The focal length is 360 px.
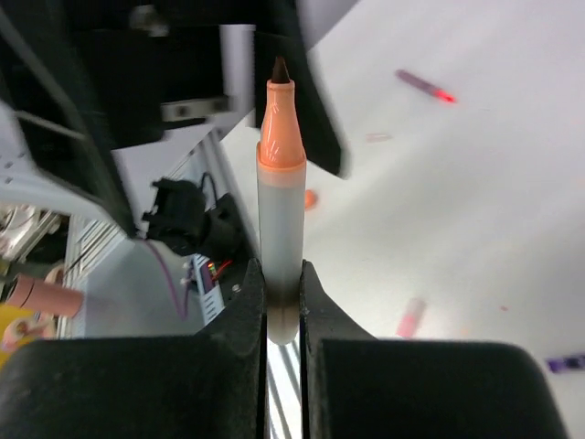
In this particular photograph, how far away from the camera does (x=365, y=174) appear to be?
458mm

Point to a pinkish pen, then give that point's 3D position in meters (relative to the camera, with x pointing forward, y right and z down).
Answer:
(426, 86), at (0.446, 0.170, -0.168)

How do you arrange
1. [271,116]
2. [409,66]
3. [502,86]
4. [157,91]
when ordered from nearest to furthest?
1. [271,116]
2. [157,91]
3. [502,86]
4. [409,66]

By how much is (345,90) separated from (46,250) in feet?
4.114

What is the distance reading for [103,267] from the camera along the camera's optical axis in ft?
2.662

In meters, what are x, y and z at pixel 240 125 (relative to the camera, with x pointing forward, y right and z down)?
(0.691, -0.097, -0.183)

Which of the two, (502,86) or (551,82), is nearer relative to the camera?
(551,82)

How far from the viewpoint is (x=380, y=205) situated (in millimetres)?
424

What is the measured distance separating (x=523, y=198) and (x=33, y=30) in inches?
14.63

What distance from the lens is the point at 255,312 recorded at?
0.306 ft

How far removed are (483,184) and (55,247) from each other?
55.35 inches

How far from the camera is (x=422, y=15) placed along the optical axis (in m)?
0.507

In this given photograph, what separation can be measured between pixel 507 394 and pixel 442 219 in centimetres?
36.7

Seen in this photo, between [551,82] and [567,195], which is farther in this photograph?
[551,82]

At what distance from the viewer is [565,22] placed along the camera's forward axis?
1.224 ft

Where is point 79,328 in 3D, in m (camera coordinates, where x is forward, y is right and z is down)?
(0.762, -0.454, 0.234)

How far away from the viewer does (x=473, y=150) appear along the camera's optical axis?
380 mm

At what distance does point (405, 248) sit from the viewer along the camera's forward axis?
0.383m
